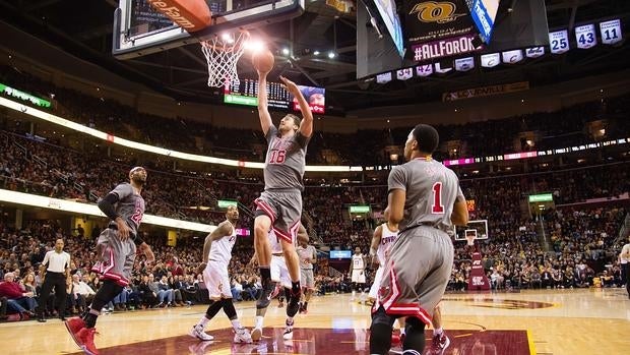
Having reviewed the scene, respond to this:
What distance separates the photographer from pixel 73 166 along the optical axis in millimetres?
26781

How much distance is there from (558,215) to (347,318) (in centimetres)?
2741

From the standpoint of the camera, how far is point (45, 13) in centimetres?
2600

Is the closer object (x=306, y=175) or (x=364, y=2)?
(x=364, y=2)

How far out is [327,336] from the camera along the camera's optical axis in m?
6.23

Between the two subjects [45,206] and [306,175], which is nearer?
[45,206]

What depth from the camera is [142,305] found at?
52.6ft

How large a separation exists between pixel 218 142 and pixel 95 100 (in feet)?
30.5

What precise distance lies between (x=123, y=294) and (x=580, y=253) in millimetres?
21818

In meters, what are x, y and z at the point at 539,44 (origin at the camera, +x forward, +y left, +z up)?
(11.85, -5.09, 3.03)

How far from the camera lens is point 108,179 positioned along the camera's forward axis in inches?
1110

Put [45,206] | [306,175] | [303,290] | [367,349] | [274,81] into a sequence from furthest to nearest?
[306,175], [274,81], [45,206], [303,290], [367,349]

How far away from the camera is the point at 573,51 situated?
3150 centimetres

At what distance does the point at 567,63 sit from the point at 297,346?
34.1 metres

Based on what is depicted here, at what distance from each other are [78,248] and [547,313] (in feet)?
57.8

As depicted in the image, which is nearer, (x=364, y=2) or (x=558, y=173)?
(x=364, y=2)

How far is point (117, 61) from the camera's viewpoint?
30.2 m

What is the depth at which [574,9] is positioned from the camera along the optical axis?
2284 cm

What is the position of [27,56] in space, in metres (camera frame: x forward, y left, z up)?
(26.67, 14.69, 6.19)

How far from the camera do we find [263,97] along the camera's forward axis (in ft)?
18.9

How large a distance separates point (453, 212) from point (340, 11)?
57.5ft

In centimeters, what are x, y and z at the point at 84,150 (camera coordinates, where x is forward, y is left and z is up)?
(2983, 1317, 157)

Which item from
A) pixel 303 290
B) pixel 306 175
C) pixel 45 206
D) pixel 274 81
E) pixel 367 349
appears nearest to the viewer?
pixel 367 349
